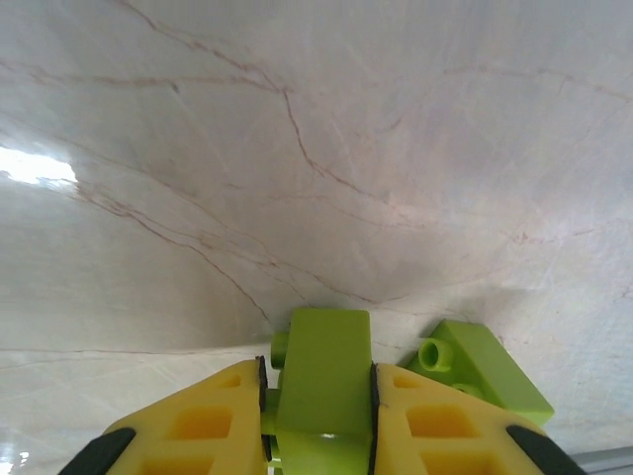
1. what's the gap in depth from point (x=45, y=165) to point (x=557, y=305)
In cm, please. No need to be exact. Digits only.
7
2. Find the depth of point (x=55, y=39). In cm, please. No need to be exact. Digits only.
6
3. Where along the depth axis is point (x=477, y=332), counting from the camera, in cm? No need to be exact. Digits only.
12
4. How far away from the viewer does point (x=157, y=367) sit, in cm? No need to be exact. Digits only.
10
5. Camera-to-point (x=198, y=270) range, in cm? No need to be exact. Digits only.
8
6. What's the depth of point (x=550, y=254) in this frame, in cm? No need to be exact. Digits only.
11
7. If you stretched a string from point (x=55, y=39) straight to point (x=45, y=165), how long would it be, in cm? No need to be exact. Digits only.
2
